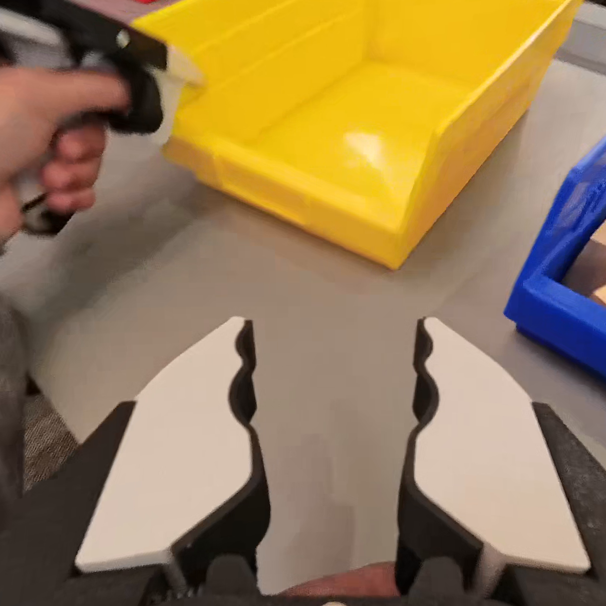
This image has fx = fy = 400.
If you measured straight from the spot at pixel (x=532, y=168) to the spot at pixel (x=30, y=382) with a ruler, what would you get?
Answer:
Around 40.7 cm, point to point.
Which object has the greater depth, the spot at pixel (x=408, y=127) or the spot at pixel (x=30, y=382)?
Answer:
The spot at pixel (x=408, y=127) is deeper.
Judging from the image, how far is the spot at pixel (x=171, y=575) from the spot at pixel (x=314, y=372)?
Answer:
Just about 17.2 cm.
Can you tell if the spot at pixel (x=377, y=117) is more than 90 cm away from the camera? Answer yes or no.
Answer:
No.
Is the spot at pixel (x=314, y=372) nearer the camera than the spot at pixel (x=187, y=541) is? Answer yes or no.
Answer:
No.
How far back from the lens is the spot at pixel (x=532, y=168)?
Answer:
The spot at pixel (x=532, y=168) sits about 33.6 cm away.
